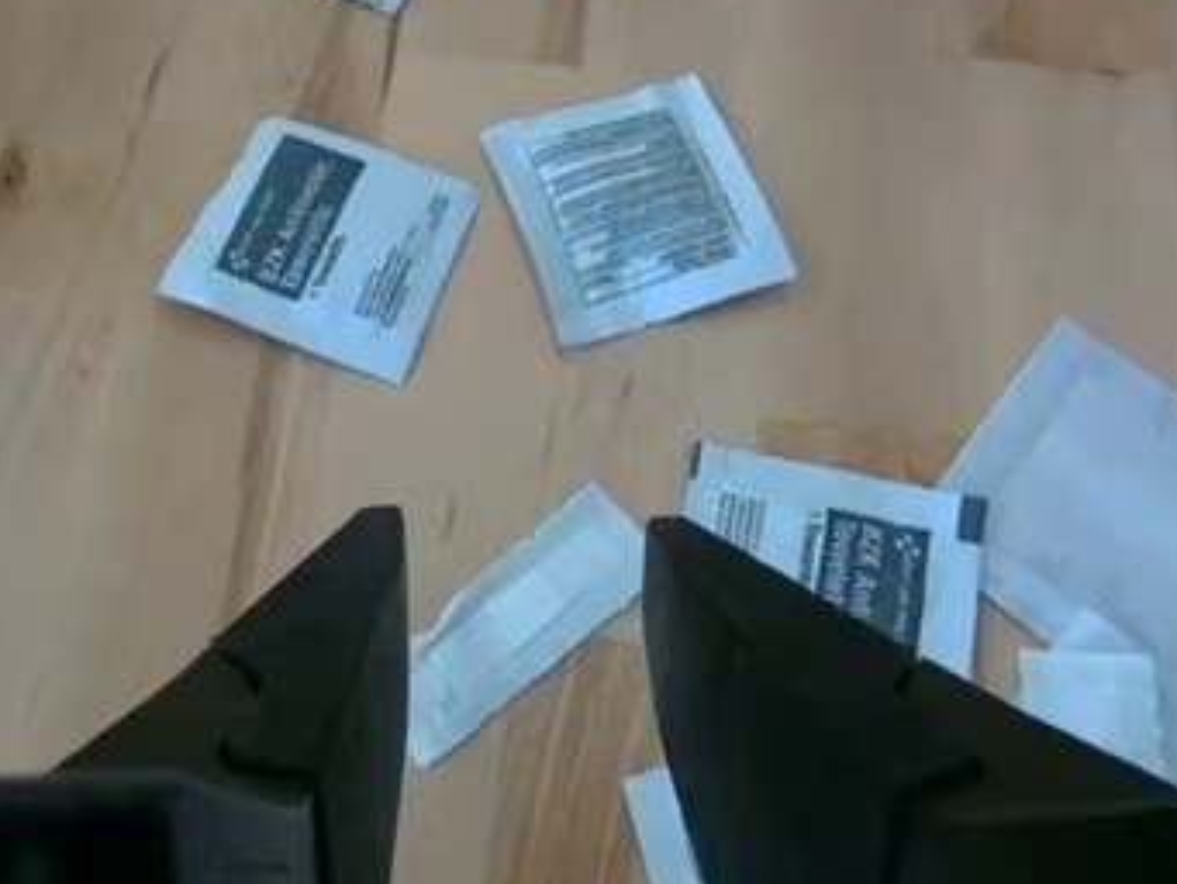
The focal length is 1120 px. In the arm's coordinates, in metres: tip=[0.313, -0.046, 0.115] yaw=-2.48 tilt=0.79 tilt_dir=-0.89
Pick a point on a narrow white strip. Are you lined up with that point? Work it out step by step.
Narrow white strip: pixel (516, 619)
Spot straight below the gripper: (503, 719)
Offset right in the picture ≈ 0.003 m
Offset up in the picture ≈ 0.018 m
Picture right, in the arm's axes = (cos(yaw), sin(yaw)) = (cos(-2.48), sin(-2.48)) = (-0.789, -0.614)
Picture up, in the arm's axes = (-sin(yaw), cos(yaw)) = (0.614, -0.789)
Move = offset right × picture right + offset up × picture up = 0.003 × (-0.789, -0.614) + 0.018 × (0.614, -0.789) = (0.009, -0.016) m
New position = tip + move = (0.313, -0.046) + (0.009, -0.016) = (0.322, -0.062) m
Length of the move = √(0.009² + (-0.016)²) = 0.018 m
Lined up (within 0.02 m)? 0.018 < 0.02, so yes
